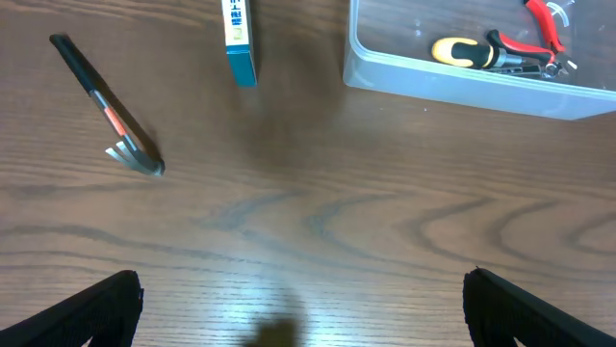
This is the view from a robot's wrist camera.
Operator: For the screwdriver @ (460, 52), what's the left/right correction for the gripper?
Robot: Right: 16.5 centimetres
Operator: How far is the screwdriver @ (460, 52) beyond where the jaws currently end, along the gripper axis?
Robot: ~29.5 centimetres
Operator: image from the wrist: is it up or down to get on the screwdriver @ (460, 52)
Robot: Up
